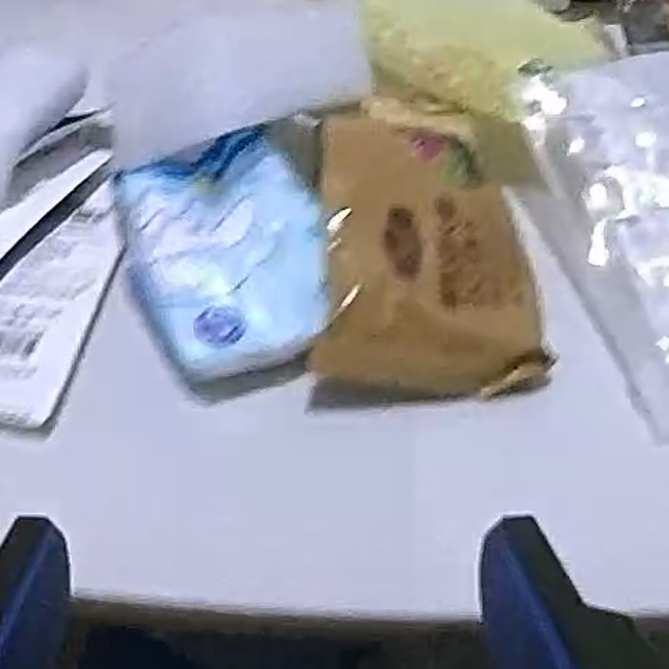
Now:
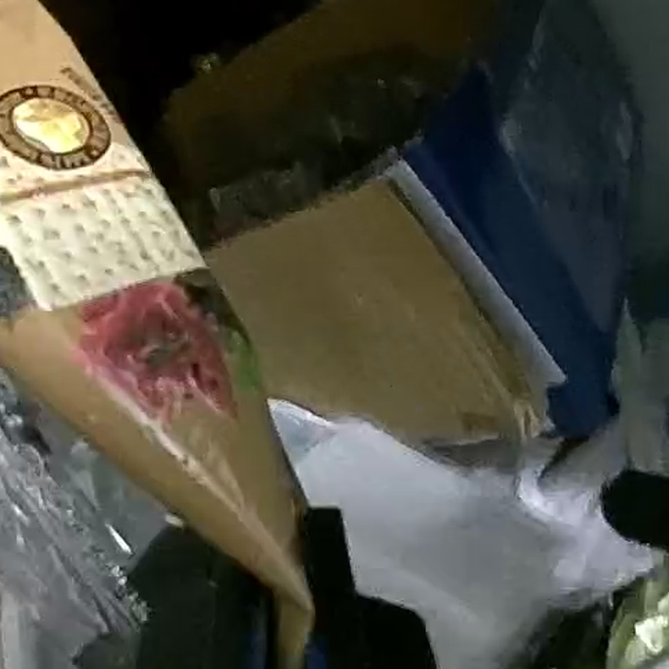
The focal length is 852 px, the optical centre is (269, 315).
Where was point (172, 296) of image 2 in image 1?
moved
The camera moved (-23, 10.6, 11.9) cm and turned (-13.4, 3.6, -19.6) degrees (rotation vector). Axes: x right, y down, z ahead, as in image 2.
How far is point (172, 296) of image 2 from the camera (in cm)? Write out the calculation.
Same point in image 1: it moved, so can't triangulate
Depth by eye ~ 10.4 cm
